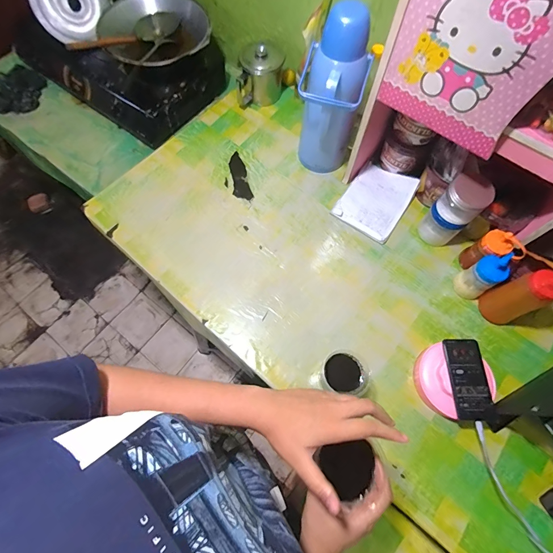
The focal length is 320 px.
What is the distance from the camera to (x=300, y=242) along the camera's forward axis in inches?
33.34

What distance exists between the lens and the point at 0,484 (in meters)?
0.175

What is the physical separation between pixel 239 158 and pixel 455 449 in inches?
35.04

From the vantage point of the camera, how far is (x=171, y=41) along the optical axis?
100.4 cm

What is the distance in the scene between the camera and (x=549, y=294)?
24.46 inches

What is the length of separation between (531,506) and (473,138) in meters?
0.693

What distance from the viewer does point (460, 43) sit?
47.9 cm

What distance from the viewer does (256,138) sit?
3.208 feet

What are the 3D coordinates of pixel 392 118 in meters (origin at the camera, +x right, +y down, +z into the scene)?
(0.301, -0.413, 0.826)

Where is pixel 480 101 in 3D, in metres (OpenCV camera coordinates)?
(0.335, -0.289, 0.522)

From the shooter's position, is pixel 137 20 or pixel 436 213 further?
pixel 137 20

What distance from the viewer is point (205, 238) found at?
0.832 m

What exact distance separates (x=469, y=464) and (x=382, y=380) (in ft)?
0.714

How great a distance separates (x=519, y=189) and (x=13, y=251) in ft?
7.334

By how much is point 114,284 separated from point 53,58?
969mm

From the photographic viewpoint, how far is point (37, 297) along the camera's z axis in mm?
1595

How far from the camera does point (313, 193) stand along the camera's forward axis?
2.938 feet

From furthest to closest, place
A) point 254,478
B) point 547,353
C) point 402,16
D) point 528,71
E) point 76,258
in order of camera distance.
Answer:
point 76,258
point 547,353
point 402,16
point 528,71
point 254,478

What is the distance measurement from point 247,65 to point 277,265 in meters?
0.609

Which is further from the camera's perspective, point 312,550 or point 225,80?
point 225,80

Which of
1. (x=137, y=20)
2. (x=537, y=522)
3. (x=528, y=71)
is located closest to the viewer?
(x=528, y=71)

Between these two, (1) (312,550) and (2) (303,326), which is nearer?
(1) (312,550)

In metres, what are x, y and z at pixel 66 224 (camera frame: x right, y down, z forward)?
(-1.112, -0.279, 1.676)
